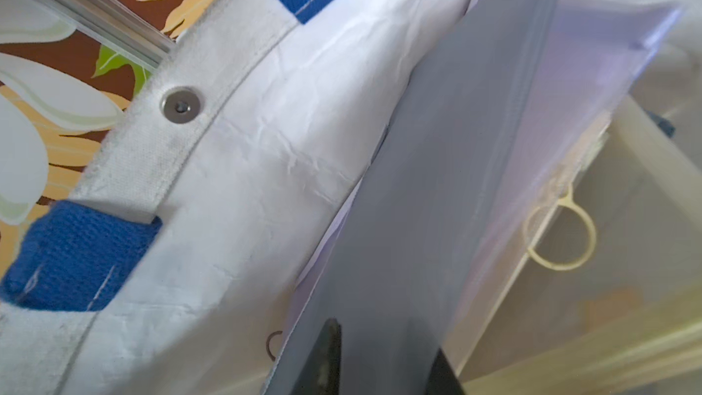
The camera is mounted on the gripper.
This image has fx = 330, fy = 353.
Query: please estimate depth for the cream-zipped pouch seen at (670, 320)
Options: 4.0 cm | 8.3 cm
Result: 8.3 cm
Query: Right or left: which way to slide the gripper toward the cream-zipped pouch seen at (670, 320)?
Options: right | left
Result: right
